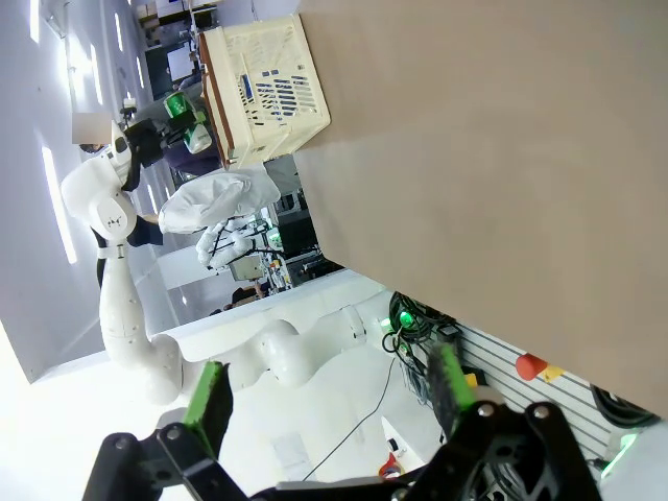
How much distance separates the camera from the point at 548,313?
31.7 centimetres

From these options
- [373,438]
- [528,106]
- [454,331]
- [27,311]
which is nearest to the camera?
[528,106]

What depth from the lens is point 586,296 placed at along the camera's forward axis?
0.267m

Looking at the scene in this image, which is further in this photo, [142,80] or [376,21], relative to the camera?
[142,80]

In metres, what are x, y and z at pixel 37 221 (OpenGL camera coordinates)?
(-2.294, 0.277, -2.247)

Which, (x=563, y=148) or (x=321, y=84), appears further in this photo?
(x=321, y=84)

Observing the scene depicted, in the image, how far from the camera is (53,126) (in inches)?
109.02

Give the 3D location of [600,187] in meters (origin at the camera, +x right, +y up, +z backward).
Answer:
(0.198, 0.052, -0.224)

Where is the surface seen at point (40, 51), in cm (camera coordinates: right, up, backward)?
(-288.0, 202.2, -243.7)

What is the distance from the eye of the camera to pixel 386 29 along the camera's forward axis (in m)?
0.410

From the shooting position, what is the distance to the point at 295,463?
143.7 centimetres

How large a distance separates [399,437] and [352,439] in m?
0.351

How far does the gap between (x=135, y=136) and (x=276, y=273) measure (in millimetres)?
2682

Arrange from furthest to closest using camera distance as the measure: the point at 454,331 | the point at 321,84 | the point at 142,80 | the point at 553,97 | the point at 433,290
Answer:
the point at 142,80 → the point at 454,331 → the point at 321,84 → the point at 433,290 → the point at 553,97

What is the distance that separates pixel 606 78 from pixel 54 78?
14.582ft

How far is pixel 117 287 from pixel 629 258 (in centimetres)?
81.4

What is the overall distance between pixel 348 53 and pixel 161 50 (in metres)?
6.532

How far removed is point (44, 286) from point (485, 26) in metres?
2.952

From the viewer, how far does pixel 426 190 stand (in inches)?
18.43

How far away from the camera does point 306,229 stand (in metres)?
2.887

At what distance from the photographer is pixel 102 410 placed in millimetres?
1564

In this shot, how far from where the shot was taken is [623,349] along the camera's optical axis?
0.234 meters

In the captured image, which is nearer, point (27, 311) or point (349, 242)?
point (349, 242)
